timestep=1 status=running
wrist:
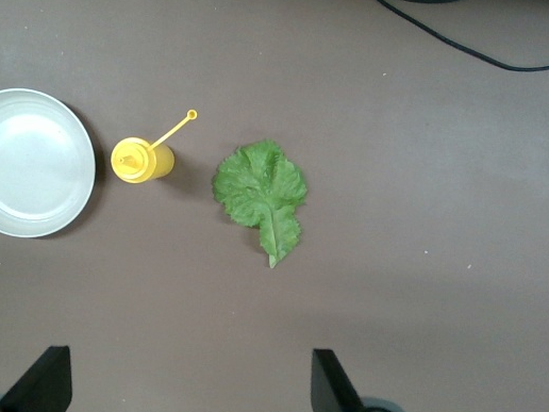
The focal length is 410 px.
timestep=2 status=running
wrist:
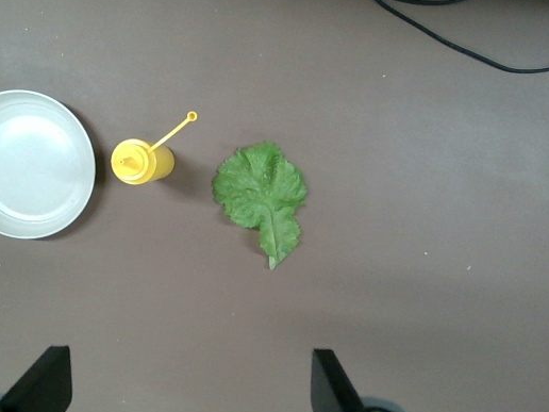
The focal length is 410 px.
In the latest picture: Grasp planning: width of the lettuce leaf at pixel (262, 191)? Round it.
The lettuce leaf at pixel (262, 191): about 14cm.
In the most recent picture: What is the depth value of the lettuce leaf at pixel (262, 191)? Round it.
I'd say 55cm.
